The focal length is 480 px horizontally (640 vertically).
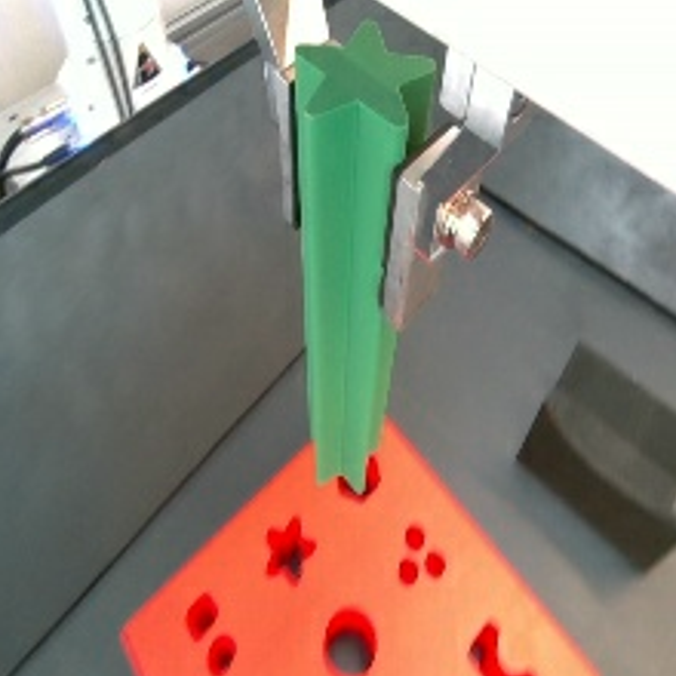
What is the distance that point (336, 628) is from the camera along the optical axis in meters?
0.352

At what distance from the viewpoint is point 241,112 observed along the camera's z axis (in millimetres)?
456

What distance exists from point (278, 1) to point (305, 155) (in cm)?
2.8

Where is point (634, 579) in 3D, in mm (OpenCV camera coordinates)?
(244, 149, 397)

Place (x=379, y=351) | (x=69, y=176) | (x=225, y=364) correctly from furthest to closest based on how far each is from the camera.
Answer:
(x=225, y=364) > (x=69, y=176) > (x=379, y=351)

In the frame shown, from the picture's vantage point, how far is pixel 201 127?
43.5 centimetres

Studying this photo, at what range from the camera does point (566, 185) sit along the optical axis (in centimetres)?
57.0

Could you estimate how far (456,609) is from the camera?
1.102ft

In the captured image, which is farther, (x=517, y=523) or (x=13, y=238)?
(x=517, y=523)

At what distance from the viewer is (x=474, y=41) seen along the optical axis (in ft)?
0.277

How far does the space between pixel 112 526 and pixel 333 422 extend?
28.3cm

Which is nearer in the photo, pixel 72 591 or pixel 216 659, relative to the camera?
pixel 216 659

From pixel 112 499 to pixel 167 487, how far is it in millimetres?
46

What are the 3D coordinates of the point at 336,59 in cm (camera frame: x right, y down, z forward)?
(0.0, -5.3, 12.1)

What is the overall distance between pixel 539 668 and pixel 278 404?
273 millimetres

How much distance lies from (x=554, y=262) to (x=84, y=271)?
494 mm

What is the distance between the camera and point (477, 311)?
1.744 feet

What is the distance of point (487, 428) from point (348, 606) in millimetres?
200

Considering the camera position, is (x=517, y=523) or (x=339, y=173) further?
(x=517, y=523)

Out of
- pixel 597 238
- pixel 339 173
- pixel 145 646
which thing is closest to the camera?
pixel 339 173

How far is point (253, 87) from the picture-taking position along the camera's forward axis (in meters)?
0.463

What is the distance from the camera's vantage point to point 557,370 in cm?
49.5

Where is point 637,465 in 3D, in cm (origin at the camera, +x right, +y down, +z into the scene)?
(27.0, 8.6, 43.7)
